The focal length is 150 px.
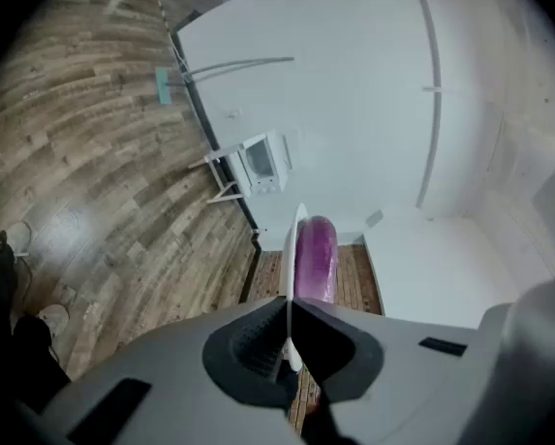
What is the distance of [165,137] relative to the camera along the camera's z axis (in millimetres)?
851

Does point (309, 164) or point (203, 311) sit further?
point (309, 164)

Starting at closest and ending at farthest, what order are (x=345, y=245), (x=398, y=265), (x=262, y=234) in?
1. (x=398, y=265)
2. (x=345, y=245)
3. (x=262, y=234)

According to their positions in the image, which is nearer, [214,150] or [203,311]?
[203,311]

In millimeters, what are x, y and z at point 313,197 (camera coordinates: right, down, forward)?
(380, -271, 1518)

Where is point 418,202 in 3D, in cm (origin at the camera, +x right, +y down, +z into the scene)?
(159.7, -24.5, 124.2)

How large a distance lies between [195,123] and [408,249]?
95.08 inches

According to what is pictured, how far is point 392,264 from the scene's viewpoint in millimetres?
1128

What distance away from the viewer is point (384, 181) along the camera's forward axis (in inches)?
48.55

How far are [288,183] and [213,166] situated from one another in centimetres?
74.2

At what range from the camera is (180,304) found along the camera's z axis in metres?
0.857

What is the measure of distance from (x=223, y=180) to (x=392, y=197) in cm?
180.2

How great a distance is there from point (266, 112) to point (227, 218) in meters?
1.079

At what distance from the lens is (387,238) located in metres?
1.338

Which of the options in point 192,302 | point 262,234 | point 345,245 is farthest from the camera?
point 262,234

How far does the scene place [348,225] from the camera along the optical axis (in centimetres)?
161.0

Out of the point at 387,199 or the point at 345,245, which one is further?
the point at 345,245

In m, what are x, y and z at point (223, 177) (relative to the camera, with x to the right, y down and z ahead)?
(-0.556, -0.457, 1.427)

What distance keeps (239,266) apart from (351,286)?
1.214 meters

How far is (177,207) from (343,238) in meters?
1.664

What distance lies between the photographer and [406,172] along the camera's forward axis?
1.105 meters

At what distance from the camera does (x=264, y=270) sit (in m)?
1.710

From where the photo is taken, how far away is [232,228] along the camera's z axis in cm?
160.5
